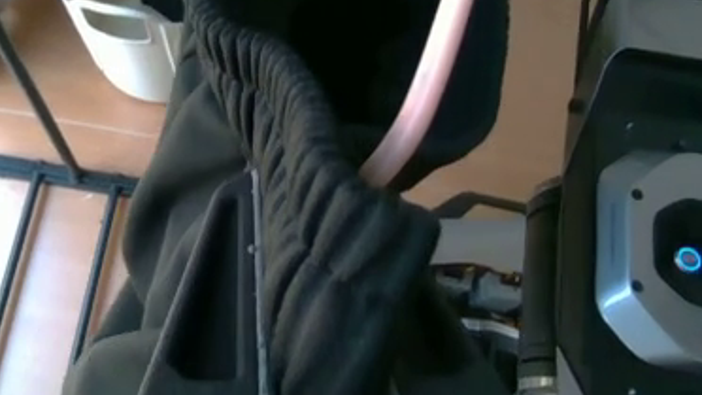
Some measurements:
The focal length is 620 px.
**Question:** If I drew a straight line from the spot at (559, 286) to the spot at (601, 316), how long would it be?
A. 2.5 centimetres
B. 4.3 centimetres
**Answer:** B

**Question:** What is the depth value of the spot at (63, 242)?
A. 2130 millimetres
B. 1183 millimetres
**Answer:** B

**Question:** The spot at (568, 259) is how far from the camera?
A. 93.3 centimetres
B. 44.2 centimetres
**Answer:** B

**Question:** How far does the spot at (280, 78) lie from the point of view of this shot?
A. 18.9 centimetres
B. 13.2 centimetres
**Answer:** B

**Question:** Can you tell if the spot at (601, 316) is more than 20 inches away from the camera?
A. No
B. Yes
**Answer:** A

